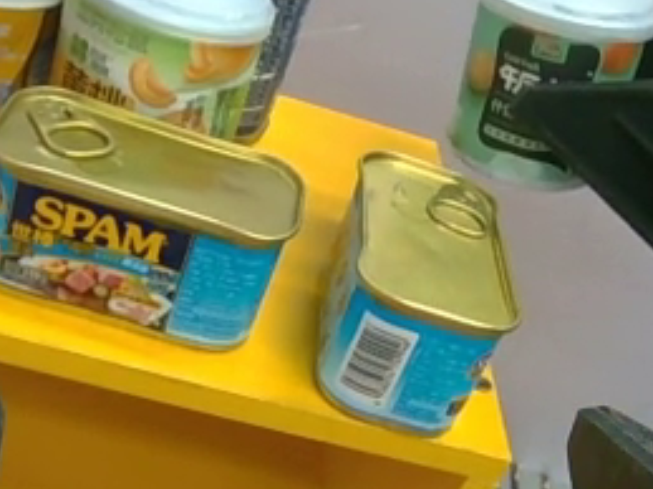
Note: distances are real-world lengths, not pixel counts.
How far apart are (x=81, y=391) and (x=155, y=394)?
21.5cm

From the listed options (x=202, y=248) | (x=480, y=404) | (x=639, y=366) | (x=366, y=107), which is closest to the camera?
(x=202, y=248)

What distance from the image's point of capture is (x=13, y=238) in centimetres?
30.3

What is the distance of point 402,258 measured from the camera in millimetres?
321

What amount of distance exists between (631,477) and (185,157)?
0.754ft

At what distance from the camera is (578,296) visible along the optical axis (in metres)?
0.799

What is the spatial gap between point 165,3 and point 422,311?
0.133 metres

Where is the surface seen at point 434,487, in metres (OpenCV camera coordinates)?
(0.040, 0.089, 0.360)

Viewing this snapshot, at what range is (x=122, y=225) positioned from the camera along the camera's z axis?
299 mm

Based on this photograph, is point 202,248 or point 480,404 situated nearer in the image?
point 202,248

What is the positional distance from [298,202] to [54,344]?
0.297ft

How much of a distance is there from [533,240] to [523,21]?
1.430ft

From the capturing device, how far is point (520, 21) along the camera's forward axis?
35.9 centimetres

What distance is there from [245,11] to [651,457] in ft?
0.857

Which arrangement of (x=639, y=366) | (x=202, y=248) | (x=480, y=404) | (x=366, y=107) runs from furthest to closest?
1. (x=639, y=366)
2. (x=366, y=107)
3. (x=480, y=404)
4. (x=202, y=248)

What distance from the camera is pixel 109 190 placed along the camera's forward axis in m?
0.295

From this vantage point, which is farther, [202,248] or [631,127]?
[631,127]

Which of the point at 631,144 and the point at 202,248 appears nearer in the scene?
the point at 202,248

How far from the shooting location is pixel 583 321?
80.9 centimetres

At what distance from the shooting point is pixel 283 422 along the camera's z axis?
0.321 meters

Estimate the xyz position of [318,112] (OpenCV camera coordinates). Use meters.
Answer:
(-0.004, -0.068, 0.515)

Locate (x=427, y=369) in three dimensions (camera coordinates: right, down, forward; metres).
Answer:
(0.031, 0.039, 0.310)

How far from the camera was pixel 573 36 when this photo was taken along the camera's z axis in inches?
13.92
